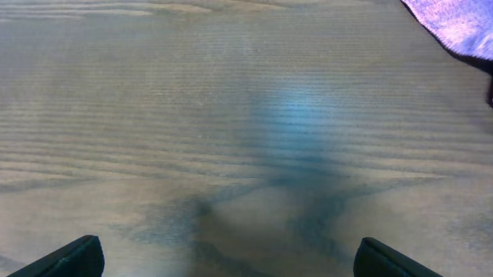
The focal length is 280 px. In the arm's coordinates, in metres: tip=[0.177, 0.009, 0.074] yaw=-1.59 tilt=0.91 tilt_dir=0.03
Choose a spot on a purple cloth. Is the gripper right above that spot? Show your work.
Purple cloth: pixel (457, 20)
Spot straight below the gripper: (232, 266)
Gap right in the picture ≈ 0.201 m
Gap up in the picture ≈ 0.203 m
Picture right, in the arm's axes = (cos(yaw), sin(yaw)) = (cos(-1.59), sin(-1.59)) = (-0.019, -1.000)
Picture up, in the arm's axes = (-sin(yaw), cos(yaw)) = (1.000, -0.019)
Move = gap right * picture right + gap up * picture up = 0.201 * (-0.019, -1.000) + 0.203 * (1.000, -0.019) = (0.199, -0.205) m
Goal = tip + move = (0.177, 0.009) + (0.199, -0.205) = (0.376, -0.196) m
Distance to move = sqrt(0.199^2 + (-0.205)^2) = 0.286 m
Lined up (within 0.02 m)? 0.286 >= 0.02, so no
